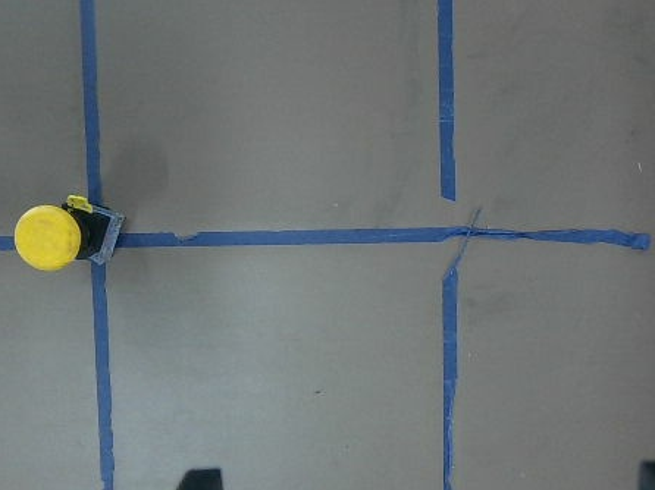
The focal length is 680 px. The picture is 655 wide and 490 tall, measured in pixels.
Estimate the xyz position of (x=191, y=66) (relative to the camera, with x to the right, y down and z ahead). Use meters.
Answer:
(-0.091, -0.120, 0.466)

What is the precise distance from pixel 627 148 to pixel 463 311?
15.4cm

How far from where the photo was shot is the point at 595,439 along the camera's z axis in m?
0.458

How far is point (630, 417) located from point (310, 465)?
22.3 centimetres

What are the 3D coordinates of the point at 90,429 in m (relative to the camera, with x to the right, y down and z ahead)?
(-0.167, 0.130, 0.495)

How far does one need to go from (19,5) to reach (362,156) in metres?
0.254

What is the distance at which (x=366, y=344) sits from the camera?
470 millimetres

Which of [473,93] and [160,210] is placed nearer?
[473,93]

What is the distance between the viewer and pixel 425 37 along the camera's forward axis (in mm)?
448

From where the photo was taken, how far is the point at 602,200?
445 mm

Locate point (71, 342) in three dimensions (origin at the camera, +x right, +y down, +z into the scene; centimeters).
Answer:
(-17.8, 6.8, 49.1)

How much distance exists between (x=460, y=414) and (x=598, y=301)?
0.399 ft

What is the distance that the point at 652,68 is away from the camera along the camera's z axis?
0.434 meters

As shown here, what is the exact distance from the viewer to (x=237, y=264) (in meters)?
0.474

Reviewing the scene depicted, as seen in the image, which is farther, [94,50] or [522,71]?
[94,50]

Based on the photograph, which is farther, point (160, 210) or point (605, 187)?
point (160, 210)

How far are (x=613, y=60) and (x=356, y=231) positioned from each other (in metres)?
0.204

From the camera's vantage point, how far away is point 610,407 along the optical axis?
0.455 meters

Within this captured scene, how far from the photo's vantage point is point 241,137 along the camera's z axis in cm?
46.6

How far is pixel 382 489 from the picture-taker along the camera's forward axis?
18.77 inches
